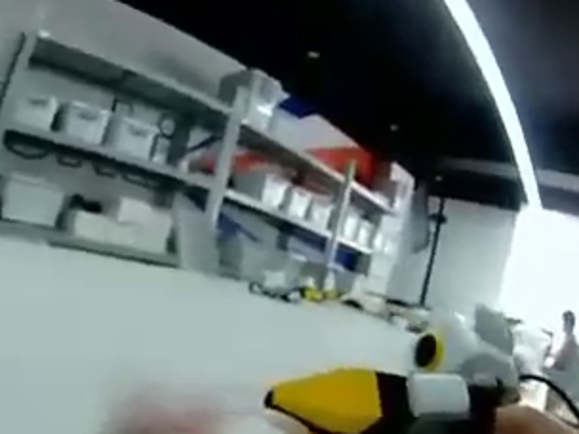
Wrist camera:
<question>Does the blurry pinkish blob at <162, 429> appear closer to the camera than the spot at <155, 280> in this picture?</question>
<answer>yes</answer>
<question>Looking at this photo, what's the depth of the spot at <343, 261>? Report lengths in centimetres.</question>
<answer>Depth: 444.6 cm.</answer>
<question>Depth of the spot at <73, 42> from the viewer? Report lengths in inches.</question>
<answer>Close to 79.9 in.</answer>
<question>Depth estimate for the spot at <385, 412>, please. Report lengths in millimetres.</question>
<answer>About 158 mm from the camera.</answer>
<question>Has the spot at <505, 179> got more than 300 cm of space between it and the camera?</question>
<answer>yes</answer>
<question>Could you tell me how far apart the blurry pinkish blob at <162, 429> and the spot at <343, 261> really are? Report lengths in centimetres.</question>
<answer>I'd say 433.2 cm.</answer>
